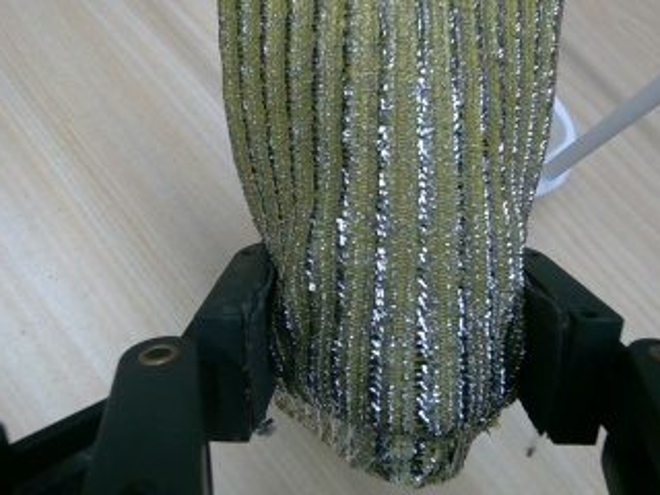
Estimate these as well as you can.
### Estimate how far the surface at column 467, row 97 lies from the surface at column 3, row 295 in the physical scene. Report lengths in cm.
17.9 cm

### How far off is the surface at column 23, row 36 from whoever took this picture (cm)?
20.2 cm

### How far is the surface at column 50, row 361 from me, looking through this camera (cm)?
16.4 cm

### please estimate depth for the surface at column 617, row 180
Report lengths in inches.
8.6 in

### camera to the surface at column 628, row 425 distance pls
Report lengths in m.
0.066 m

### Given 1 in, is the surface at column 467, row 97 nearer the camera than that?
No

